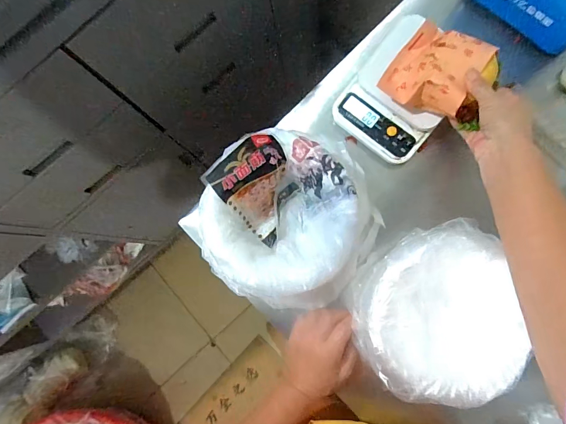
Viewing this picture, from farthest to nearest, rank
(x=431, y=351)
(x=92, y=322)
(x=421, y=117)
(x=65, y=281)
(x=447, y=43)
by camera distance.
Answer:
(x=92, y=322)
(x=65, y=281)
(x=421, y=117)
(x=447, y=43)
(x=431, y=351)

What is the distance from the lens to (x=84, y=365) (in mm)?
1293

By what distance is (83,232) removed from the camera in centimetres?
101.2

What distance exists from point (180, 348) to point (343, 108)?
3.900 feet

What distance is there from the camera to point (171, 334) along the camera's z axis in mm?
1378

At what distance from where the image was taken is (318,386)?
468 mm

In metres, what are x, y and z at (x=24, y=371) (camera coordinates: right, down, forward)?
(-0.948, 0.583, 1.311)

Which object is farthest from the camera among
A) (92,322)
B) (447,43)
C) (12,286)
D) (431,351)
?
(92,322)

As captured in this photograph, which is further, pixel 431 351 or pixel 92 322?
pixel 92 322

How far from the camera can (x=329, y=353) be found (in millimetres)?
460

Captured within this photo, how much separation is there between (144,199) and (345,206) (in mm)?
958

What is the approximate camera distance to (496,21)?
54.1 cm

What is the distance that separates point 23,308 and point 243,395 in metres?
0.737

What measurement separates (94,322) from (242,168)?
3.824 ft

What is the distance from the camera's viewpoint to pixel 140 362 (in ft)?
4.414

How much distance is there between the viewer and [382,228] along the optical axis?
0.492m

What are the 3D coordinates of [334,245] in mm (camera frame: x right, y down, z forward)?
(58, 38, 406)

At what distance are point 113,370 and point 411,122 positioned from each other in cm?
134.2

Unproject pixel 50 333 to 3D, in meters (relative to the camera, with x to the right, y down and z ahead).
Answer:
(-0.822, 0.429, 1.266)

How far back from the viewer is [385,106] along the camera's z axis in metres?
0.519

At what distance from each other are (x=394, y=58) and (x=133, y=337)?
130.4cm

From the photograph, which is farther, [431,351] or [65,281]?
[65,281]
